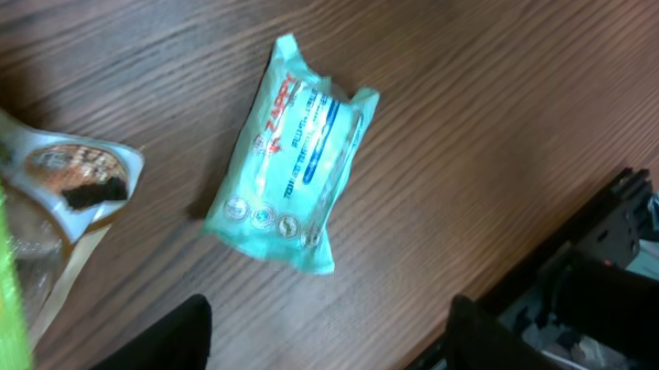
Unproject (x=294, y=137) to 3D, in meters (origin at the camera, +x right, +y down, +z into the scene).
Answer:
(-0.019, -0.026, 0.193)

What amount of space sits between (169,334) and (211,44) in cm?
17.5

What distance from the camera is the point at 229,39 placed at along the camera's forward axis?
0.675ft

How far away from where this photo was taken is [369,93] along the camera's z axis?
224 mm

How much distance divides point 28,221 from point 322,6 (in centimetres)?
19.6

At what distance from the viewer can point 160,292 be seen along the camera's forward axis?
0.694 ft

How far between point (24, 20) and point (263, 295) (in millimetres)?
197

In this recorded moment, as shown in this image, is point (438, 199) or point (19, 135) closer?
point (19, 135)

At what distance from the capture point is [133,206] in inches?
7.84

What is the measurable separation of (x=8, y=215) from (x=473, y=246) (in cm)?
30.9

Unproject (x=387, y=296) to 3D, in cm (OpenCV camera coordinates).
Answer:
(4.5, 8.7, 27.9)

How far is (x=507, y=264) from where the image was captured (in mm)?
328

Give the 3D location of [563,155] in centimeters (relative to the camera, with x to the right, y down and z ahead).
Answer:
(21.9, -2.7, 33.7)

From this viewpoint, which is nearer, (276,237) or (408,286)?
(276,237)

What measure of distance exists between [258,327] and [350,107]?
15.8cm

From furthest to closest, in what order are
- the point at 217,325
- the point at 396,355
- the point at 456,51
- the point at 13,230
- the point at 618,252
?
the point at 618,252 → the point at 396,355 → the point at 456,51 → the point at 217,325 → the point at 13,230

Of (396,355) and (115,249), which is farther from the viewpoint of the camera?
(396,355)

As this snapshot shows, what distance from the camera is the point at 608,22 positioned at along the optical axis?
13.11 inches

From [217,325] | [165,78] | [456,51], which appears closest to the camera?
[165,78]

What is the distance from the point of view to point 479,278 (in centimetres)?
31.6

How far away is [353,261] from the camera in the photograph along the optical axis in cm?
26.2

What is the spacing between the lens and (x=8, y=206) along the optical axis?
15.4 centimetres

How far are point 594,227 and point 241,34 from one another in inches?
13.55
